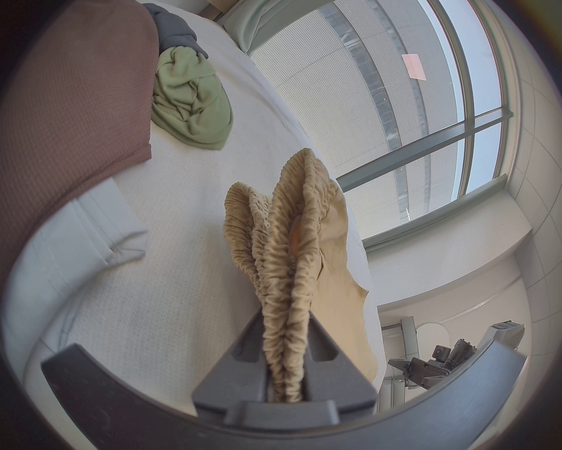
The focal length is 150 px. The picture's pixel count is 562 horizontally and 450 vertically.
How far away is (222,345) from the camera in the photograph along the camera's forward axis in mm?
82

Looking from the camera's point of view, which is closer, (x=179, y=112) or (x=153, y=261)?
(x=153, y=261)

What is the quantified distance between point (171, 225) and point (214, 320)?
6.9cm

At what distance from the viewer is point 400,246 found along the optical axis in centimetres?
163.8

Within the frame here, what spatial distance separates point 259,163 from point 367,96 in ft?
4.09

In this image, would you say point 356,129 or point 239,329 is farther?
point 356,129

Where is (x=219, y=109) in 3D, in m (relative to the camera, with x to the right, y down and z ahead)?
(-0.061, -0.116, 0.122)

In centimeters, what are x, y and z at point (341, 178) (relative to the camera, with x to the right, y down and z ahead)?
(58.8, -46.1, 138.8)

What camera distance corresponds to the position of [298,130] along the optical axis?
0.67m

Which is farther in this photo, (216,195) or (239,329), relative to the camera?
(216,195)

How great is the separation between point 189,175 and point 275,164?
6.73 inches

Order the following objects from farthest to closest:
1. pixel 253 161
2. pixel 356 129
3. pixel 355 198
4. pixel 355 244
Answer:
pixel 355 198 → pixel 356 129 → pixel 355 244 → pixel 253 161

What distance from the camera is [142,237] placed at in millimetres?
64

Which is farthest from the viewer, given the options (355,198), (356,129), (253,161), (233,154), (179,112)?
(355,198)

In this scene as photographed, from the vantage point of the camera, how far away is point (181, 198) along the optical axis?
98 millimetres

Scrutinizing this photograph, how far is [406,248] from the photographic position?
157.5cm

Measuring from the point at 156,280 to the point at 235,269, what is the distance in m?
0.06

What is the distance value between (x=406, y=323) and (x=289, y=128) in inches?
99.08

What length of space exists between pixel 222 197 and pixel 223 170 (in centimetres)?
3.2

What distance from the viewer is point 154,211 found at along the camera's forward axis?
3.12 inches

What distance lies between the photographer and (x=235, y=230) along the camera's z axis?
0.320 feet

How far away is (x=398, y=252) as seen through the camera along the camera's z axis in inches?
64.19

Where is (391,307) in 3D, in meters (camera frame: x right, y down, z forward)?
(1.558, 1.159, 1.686)
